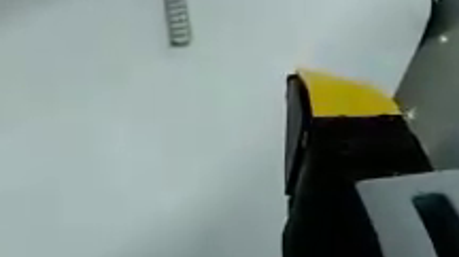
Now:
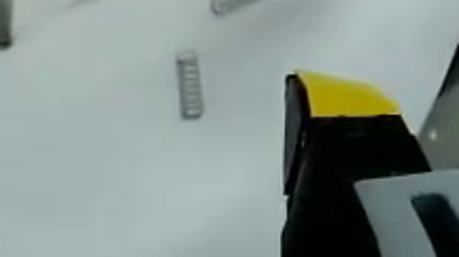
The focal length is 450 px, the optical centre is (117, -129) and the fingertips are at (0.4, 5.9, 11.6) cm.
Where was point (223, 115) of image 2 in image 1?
[211, 46]
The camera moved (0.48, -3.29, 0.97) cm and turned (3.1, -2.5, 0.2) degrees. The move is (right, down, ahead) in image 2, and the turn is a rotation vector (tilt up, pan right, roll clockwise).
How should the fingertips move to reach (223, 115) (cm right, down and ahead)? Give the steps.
In image 1: (211, 46)
Lens distortion: too large to triangulate
Depth ~ 27.2 cm
Right of the camera ~ 7.3 cm
Down from the camera ~ 16.8 cm
From the fingertips = (right, down, depth) - fingertips = (7.3, 16.8, 27.2) - (0.4, 5.9, 11.6) = (6.9, 10.9, 15.6) cm
If I closed now, would that point be between the fingertips? no
